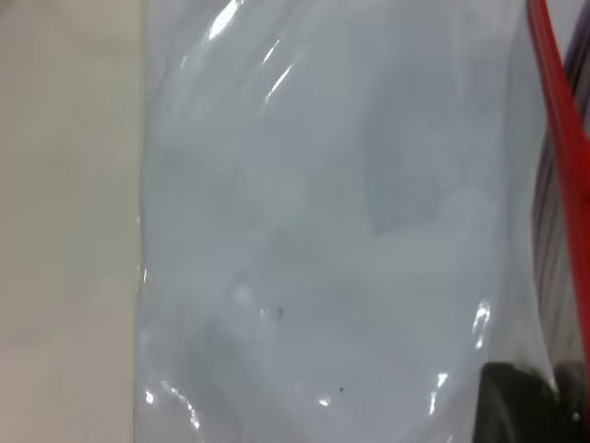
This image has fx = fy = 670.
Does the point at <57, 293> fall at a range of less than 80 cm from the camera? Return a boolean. True
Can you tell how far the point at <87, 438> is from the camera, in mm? 282
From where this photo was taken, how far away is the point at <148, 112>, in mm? 320
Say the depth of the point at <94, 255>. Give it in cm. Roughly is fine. 31
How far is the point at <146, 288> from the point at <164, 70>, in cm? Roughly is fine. 11
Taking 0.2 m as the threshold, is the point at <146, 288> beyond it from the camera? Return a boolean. True
